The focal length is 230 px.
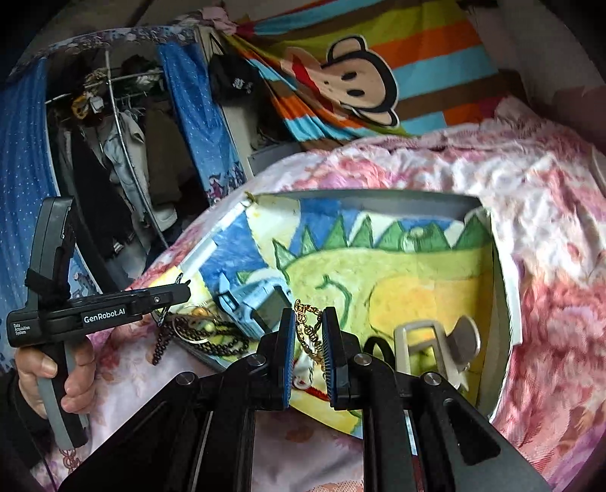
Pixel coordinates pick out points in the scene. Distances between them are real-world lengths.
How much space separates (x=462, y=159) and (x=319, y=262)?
604 millimetres

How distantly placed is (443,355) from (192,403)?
126 mm

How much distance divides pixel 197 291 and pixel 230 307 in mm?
89

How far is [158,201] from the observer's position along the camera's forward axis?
2.799 ft

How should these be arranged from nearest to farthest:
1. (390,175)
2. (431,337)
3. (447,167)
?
(431,337), (447,167), (390,175)

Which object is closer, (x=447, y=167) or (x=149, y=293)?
(x=149, y=293)

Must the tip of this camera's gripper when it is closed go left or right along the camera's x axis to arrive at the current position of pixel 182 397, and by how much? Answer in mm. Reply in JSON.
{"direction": "left", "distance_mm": 41}

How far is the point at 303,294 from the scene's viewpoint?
0.744ft

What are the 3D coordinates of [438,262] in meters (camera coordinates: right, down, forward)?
(0.126, 0.007, 0.195)

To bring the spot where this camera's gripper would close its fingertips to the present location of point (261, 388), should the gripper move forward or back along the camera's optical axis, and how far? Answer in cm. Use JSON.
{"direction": "back", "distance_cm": 6.0}

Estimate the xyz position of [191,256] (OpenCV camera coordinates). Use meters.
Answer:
(-0.158, 0.002, 0.299)

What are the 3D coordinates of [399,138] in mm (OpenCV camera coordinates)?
(460, -570, 963)

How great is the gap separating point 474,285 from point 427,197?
12.8 centimetres

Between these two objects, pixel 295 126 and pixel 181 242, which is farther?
pixel 295 126

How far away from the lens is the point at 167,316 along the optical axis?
19.6 centimetres

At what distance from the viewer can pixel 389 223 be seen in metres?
0.263

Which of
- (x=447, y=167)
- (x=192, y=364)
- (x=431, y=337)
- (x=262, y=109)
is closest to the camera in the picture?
(x=431, y=337)

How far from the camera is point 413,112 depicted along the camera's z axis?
1.078m

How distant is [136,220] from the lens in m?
0.922

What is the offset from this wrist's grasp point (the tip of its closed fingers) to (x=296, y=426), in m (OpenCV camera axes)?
(-0.007, 0.085, 0.003)

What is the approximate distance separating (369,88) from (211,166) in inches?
40.05

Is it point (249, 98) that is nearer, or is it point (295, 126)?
point (295, 126)

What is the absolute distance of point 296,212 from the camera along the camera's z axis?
341mm

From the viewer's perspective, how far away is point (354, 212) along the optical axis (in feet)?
0.960

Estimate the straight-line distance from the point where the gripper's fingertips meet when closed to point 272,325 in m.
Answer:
0.075

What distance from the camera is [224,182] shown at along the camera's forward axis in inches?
43.18

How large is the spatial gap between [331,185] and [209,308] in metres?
0.289
